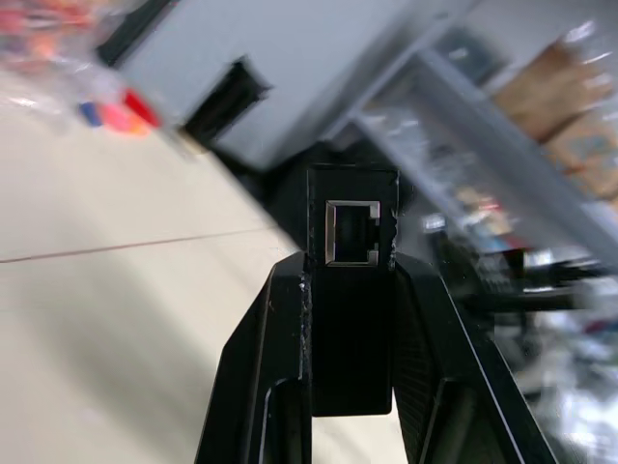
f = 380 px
the point at (375,258) z-depth (millimeters) = 83
the box at pixel (351,289) z-depth (millimeters) = 84
the point at (172,125) z-depth (millimeters) = 702
the point at (57,133) z-depth (millimeters) = 352
